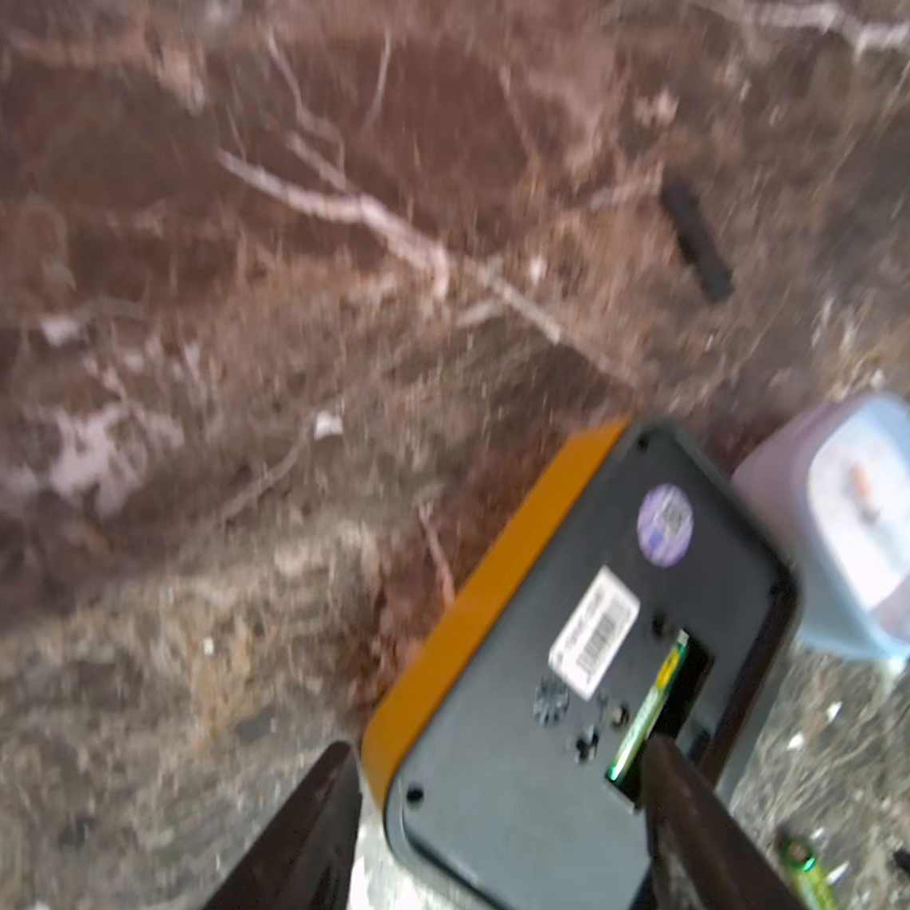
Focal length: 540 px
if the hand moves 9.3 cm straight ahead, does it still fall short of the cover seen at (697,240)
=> yes
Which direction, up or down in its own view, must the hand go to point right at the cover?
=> up
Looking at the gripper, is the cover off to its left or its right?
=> right
